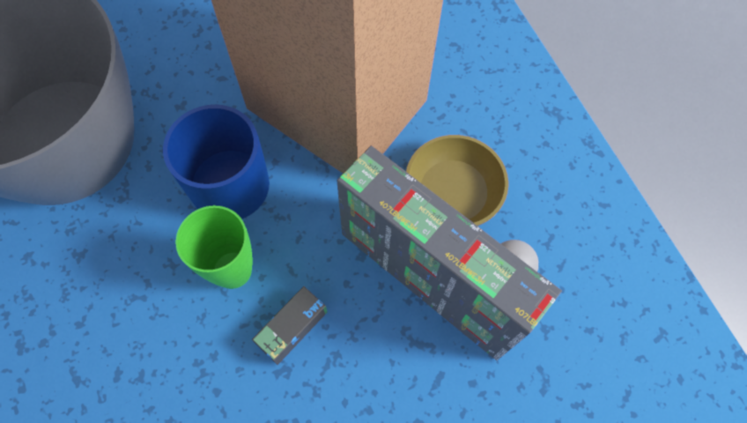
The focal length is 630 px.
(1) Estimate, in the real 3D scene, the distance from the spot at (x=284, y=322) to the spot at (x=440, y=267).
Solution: About 14 cm.
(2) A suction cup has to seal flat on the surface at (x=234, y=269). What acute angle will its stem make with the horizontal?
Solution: About 3°.
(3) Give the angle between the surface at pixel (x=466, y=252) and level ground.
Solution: About 0°.
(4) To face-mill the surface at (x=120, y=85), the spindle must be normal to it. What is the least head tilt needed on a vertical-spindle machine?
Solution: About 83°.
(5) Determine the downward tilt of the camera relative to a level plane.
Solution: About 68°.
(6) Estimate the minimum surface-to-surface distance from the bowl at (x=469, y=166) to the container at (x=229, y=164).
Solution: About 12 cm.
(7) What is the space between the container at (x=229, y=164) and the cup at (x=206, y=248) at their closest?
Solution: About 2 cm.
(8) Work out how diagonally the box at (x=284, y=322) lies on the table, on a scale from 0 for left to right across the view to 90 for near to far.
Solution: About 48°.
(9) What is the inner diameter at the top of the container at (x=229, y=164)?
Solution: About 7 cm.
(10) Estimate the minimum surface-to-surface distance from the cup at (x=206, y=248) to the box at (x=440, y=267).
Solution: About 7 cm.
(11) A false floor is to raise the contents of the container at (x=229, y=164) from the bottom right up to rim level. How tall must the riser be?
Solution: About 7 cm.
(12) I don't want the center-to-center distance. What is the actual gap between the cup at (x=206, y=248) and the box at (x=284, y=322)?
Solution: About 4 cm.
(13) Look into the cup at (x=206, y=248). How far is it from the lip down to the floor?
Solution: About 8 cm.
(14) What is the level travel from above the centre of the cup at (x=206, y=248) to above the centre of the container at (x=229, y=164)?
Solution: About 8 cm.
